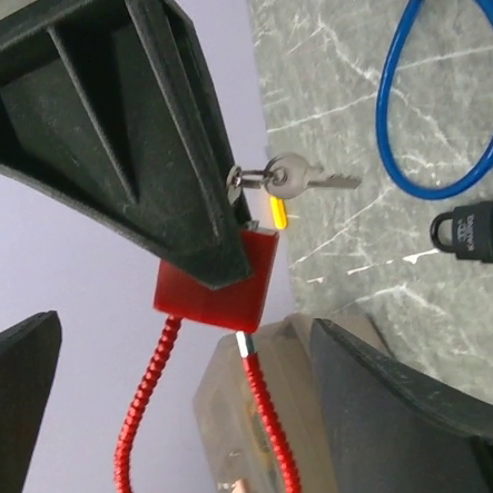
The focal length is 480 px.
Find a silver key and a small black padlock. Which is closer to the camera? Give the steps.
Silver key: at (293, 175), depth ≈ 14.5 cm
Small black padlock: at (482, 244), depth ≈ 42.9 cm
Compare the depths: 14.5 < 42.9
Closer to the camera: silver key
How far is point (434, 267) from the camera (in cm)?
52.0
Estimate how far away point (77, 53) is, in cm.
12.3
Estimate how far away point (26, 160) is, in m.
0.140
